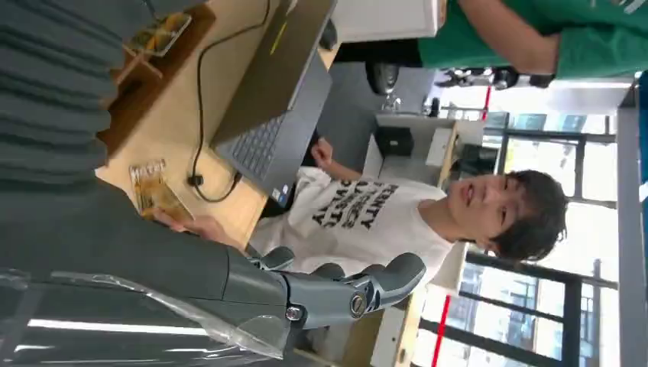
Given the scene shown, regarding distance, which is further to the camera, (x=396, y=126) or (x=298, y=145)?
(x=396, y=126)

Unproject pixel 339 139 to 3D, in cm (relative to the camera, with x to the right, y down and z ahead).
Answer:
(11.7, -37.2, 265.2)

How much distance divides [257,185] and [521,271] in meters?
4.50

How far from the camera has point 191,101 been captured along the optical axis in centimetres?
49.4

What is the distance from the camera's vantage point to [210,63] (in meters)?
0.51

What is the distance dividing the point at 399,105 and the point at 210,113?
9.780ft

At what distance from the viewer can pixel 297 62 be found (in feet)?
1.26

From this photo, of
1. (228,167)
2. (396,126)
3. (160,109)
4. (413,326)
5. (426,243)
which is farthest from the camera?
(396,126)

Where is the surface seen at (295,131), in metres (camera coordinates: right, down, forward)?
(-0.065, -0.121, 0.730)

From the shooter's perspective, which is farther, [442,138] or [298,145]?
[442,138]

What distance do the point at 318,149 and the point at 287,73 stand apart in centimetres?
63.2

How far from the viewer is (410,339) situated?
234.6cm

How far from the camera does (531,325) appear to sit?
384.9 cm

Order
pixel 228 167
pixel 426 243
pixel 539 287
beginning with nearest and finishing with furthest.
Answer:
pixel 228 167 → pixel 426 243 → pixel 539 287

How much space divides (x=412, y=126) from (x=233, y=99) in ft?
9.08

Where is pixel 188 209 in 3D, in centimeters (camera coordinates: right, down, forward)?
(-21.3, 3.6, 51.4)

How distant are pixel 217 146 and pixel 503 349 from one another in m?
4.51

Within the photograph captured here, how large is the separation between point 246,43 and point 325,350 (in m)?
2.82

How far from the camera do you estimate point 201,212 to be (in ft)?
1.77

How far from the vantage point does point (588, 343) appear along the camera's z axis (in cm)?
353.8

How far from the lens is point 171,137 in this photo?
0.47m

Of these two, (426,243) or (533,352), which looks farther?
(533,352)

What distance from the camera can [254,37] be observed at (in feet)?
1.93
